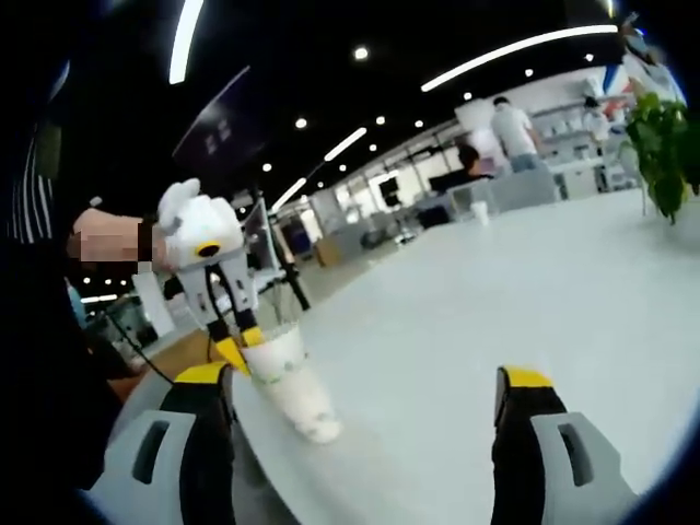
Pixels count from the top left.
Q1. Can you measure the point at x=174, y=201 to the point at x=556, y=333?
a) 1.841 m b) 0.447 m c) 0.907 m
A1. b

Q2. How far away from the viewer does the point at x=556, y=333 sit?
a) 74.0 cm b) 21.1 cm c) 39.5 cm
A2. b

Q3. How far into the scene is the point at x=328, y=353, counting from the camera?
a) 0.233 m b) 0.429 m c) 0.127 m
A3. b

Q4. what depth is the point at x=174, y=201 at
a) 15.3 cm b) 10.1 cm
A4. a

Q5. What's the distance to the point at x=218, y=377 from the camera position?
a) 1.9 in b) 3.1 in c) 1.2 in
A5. b

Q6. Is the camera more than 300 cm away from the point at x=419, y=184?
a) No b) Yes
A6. b

